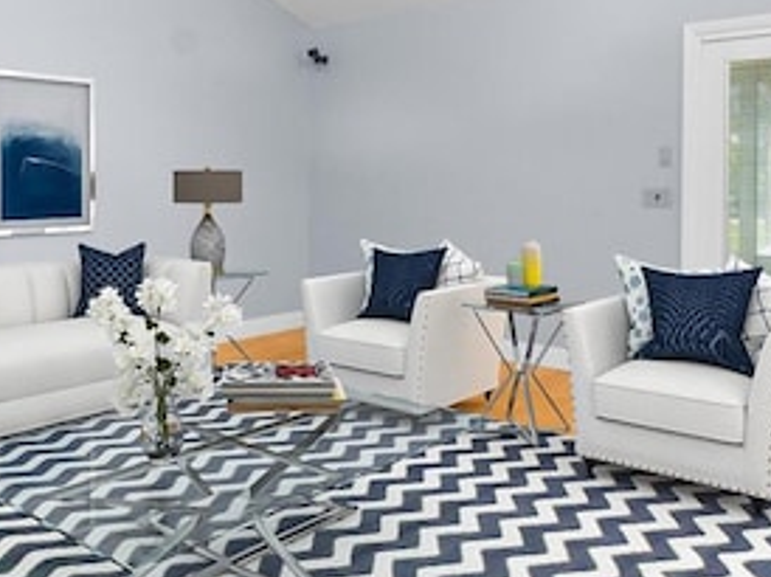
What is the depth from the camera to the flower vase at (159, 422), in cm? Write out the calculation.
Edges: (160, 392), (169, 458)
True size across the view ≈ 20.4 cm
Size in the image = √((169 − 160)² + (458 − 392)²) = 67 px
Focal length ≈ 840 px
Distance = focal length × true size / size in the image = 840 × 20.4 / 67 = 255.8 cm
